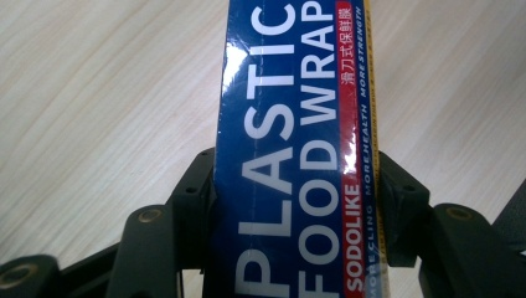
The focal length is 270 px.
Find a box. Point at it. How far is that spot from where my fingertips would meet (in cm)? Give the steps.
Where the fingertips would meet: at (286, 167), depth ~ 11.4 cm
Box: at (297, 243), depth ~ 7.4 cm
Ahead = object depth - fingertip depth = 7.4 - 11.4 = -4.0 cm
Right of the fingertips ~ 0.0 cm
Down from the fingertips ~ 1.9 cm
Total distance = sqrt(ahead**2 + right**2 + down**2) = sqrt((-4.0)**2 + 0.0**2 + 1.9**2) = 4.4 cm
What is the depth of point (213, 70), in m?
0.23
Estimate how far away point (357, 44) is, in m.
0.09
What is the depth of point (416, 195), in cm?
7.0
